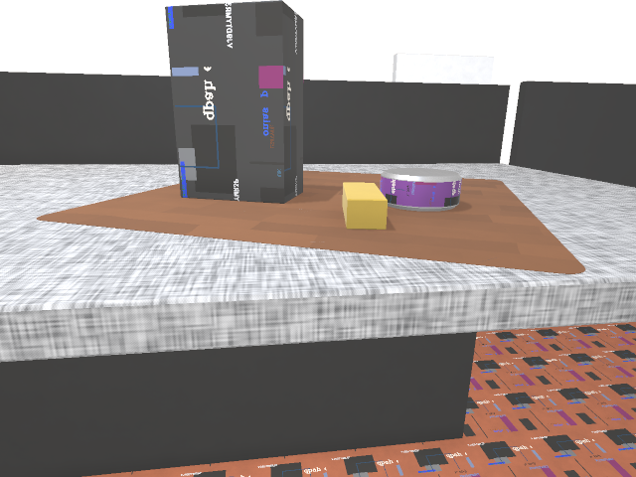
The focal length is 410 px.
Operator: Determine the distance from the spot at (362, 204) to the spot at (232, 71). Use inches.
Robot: 8.0 inches.
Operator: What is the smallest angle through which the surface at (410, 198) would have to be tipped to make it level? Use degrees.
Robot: 90°.
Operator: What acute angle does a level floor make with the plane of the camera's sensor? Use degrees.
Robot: 74°.
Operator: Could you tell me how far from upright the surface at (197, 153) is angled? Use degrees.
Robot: 0°.
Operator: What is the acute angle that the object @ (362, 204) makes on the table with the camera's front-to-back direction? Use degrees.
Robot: 1°.
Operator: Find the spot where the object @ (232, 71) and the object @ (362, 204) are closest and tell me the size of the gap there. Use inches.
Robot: 2.4 inches.
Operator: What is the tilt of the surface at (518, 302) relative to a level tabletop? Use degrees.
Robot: 90°.
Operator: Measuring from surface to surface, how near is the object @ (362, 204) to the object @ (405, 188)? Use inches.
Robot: 0.5 inches.
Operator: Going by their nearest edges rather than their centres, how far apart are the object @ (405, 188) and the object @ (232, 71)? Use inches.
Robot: 3.8 inches.
